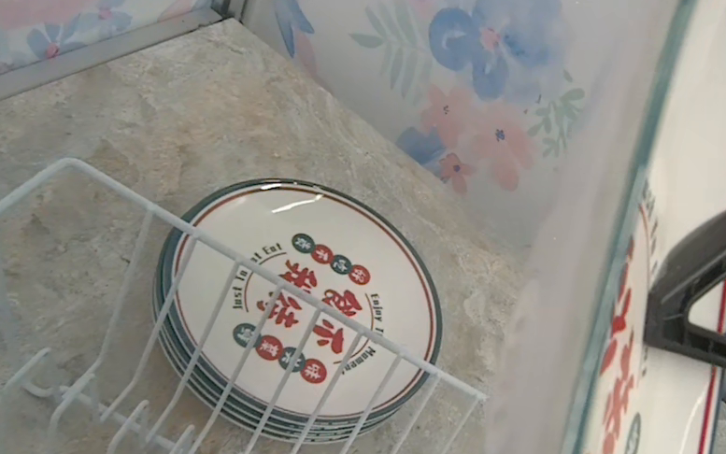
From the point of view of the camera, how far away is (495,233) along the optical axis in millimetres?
656

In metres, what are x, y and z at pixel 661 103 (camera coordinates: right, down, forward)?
(0.034, -0.013, 0.067)

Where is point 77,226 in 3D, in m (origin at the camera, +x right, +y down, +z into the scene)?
(-0.192, 0.000, 0.474)

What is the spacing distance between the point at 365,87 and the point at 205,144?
0.761 feet

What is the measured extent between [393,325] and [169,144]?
0.784 feet

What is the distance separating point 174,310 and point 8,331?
0.092m

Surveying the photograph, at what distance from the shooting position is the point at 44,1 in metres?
0.560

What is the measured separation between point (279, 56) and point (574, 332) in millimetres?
683

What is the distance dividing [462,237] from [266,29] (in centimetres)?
34.5

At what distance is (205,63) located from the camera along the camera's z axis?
0.649 meters

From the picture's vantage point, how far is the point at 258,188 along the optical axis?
0.504 meters

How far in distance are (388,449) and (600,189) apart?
408mm

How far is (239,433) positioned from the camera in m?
0.418

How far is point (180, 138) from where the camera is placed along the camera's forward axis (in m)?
0.569

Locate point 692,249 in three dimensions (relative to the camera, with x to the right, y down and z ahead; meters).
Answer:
(0.099, 0.007, 0.175)

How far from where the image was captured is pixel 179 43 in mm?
652

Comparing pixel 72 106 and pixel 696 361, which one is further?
pixel 72 106

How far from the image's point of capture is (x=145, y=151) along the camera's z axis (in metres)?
0.542

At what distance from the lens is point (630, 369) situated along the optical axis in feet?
0.490
